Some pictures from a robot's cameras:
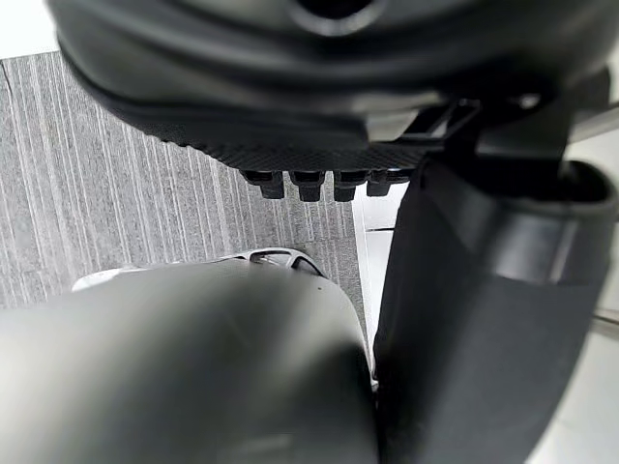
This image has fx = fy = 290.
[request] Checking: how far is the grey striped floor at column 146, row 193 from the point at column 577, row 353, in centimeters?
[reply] About 67.3 cm
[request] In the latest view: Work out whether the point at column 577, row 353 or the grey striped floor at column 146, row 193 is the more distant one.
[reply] The grey striped floor at column 146, row 193
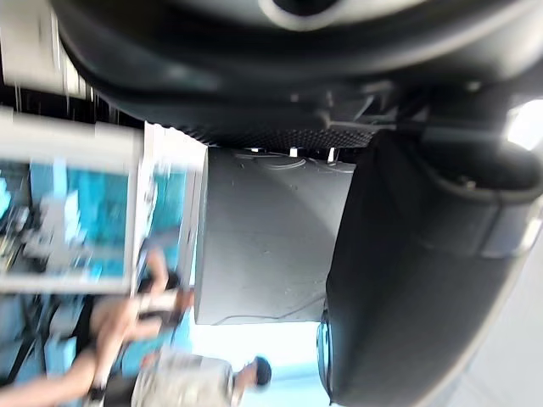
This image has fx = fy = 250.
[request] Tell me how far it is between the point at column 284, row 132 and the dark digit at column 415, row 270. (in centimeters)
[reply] About 4.6 cm
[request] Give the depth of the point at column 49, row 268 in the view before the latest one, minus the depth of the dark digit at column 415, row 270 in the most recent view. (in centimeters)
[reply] 52.5 cm
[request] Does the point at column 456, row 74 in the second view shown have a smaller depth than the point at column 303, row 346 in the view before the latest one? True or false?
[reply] True
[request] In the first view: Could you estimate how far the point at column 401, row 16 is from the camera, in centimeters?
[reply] About 3.8 cm
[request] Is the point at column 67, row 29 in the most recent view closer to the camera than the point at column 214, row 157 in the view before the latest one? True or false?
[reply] True
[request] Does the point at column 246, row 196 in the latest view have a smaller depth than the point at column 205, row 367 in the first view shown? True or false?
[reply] False
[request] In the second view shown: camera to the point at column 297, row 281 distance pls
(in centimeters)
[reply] About 8.7 cm
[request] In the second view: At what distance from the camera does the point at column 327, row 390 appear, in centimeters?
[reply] About 6.8 cm
